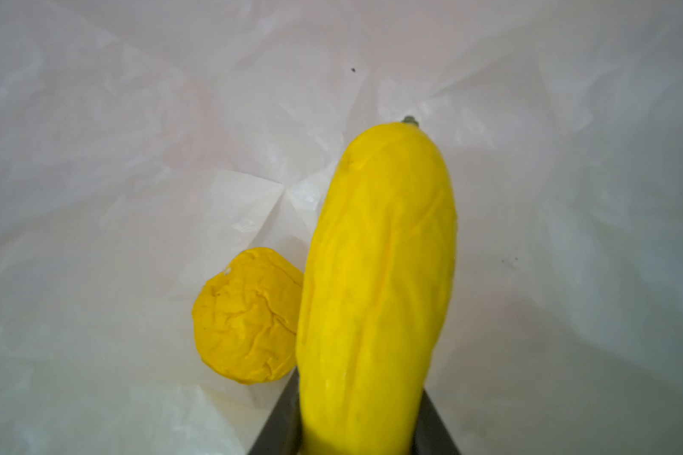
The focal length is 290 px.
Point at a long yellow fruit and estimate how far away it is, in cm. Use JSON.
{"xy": [379, 270], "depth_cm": 6.7}
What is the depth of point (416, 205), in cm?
7.0
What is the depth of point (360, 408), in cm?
6.2
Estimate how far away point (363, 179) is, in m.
0.073
